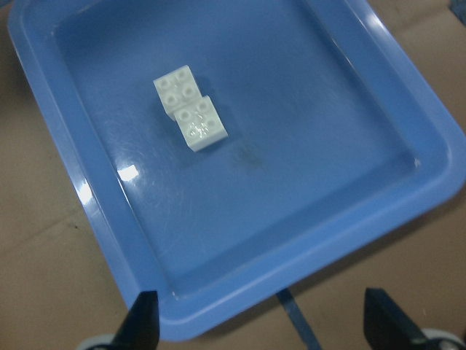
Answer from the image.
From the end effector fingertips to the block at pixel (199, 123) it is 15.2 centimetres.
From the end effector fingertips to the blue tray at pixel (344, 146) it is 15.3 centimetres.
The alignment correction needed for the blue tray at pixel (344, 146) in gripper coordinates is 7.4 centimetres right and 7.1 centimetres up.
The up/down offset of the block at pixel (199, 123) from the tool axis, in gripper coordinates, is 8.9 centimetres up.
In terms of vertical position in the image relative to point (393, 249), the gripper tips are further down.
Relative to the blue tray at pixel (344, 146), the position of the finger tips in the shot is lower.
